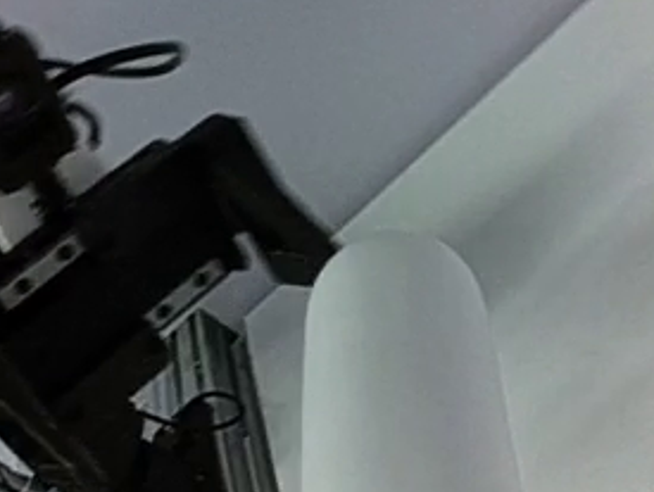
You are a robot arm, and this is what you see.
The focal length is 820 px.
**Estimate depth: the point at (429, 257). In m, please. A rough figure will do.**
0.10 m

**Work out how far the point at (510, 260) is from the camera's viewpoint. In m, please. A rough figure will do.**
0.56 m

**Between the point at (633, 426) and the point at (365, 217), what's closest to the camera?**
the point at (633, 426)

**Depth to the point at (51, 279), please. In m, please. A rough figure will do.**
0.29 m

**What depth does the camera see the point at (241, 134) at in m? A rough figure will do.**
0.30 m

